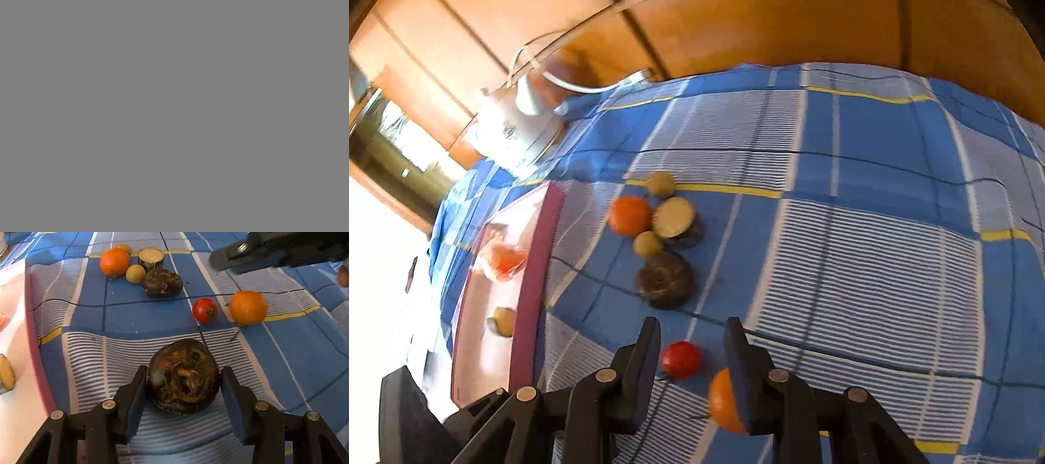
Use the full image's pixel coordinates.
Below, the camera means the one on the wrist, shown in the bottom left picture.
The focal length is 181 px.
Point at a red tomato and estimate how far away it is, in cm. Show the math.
Location: (204, 310)
Opposite edges: (197, 300), (211, 321)
Size in pixels = sqrt((211 - 197)^2 + (321 - 300)^2) = 25 px
True size: about 2.5 cm
Depth = focal length * true size / size in pixels = 181 * 2.5 / 25 = 18.1 cm
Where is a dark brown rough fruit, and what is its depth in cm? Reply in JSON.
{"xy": [183, 379], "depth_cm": 10.2}
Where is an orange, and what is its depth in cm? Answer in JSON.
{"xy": [248, 308], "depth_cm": 17.1}
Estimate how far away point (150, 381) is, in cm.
10.4
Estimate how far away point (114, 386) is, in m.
0.117
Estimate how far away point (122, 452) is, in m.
0.096
